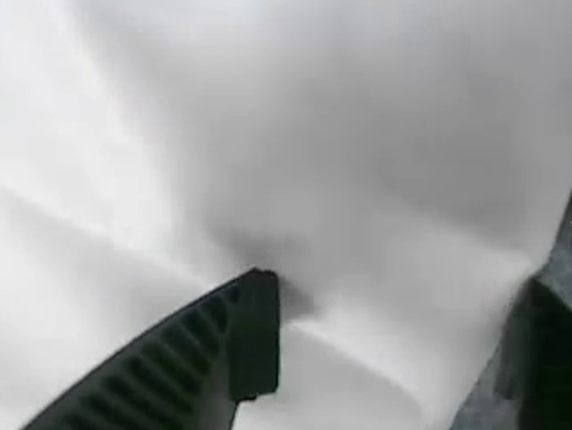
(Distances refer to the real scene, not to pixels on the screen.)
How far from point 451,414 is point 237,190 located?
0.060 metres

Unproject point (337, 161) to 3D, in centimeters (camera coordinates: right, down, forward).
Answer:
(0.8, -0.8, 12.3)

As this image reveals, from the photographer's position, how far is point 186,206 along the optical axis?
0.431 ft

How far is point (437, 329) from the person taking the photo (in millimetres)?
138

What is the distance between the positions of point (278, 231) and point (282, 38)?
0.108 ft

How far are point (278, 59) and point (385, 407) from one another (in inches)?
2.75

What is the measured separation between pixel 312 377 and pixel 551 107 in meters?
0.064

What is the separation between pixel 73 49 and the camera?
0.389ft

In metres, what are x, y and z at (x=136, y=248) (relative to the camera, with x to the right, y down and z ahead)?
(-0.025, 0.006, 0.138)

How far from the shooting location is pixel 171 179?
129 millimetres

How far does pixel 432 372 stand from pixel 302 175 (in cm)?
4.5

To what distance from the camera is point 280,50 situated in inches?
4.51

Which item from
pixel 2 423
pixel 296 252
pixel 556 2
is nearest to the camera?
pixel 556 2

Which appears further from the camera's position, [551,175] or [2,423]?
[2,423]

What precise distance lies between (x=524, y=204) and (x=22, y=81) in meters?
0.080

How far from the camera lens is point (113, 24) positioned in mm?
116

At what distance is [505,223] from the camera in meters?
0.127

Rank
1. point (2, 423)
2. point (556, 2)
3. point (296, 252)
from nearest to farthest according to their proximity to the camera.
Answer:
point (556, 2), point (296, 252), point (2, 423)

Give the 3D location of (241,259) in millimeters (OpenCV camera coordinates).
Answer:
(-7, 7, 136)

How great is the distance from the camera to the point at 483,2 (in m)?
0.113

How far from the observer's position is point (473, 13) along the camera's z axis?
0.114 meters

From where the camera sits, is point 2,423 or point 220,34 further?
point 2,423

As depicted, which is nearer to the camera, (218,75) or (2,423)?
(218,75)
